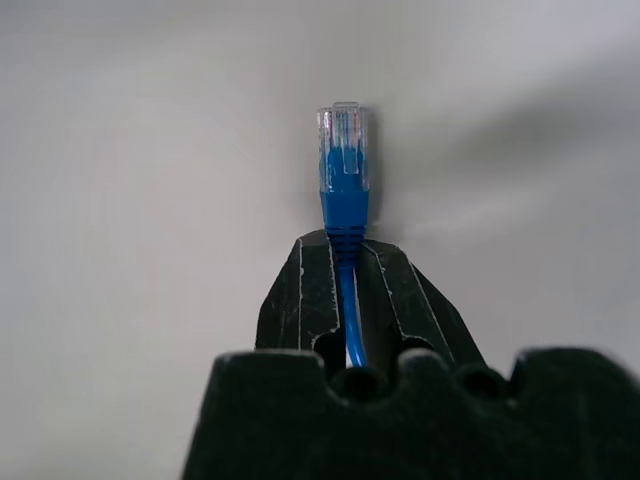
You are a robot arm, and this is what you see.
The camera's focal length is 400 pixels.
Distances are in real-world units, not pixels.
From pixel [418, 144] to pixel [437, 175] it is 10 millimeters.
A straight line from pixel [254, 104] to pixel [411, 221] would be 52 millimeters long.
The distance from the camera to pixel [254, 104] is 105 millimeters.
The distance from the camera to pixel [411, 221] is 108 millimeters.
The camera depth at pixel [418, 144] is 106 millimeters.
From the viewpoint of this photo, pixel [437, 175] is 107 millimeters away.
